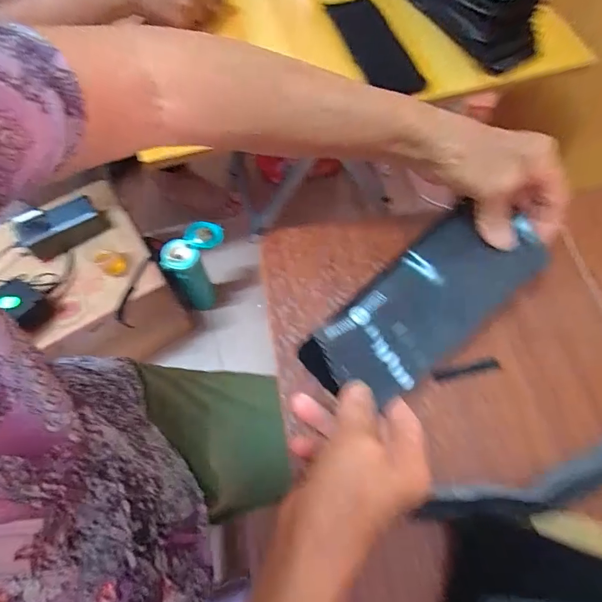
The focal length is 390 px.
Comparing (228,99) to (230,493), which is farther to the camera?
(230,493)

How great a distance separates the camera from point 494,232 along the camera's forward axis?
0.30 metres

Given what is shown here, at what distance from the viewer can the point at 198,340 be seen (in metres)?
0.87

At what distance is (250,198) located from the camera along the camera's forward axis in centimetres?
100.4

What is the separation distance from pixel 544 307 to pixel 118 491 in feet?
1.17

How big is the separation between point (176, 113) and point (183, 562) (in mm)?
333

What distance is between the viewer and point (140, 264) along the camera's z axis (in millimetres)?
697

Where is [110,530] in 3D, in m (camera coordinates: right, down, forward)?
(-0.123, 0.149, 0.252)

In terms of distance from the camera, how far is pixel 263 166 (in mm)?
949

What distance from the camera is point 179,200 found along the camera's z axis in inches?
39.31

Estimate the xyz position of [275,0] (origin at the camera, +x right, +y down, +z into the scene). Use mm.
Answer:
(-42, -495, 642)

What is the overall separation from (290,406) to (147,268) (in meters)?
0.51

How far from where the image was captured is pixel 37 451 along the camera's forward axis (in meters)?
0.21

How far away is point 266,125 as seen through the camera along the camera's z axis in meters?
0.27

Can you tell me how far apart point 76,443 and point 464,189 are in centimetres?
30.4

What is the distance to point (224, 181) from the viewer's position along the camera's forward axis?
3.209 feet

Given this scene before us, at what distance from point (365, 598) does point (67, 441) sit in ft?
0.70

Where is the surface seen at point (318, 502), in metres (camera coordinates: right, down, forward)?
(0.008, 0.099, 0.191)

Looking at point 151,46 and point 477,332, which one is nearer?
point 151,46

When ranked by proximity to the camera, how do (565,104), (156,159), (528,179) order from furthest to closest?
(565,104)
(156,159)
(528,179)

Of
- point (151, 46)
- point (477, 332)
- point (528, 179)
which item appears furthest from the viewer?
point (477, 332)

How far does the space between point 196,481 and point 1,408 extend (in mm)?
198

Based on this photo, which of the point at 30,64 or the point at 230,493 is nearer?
the point at 30,64
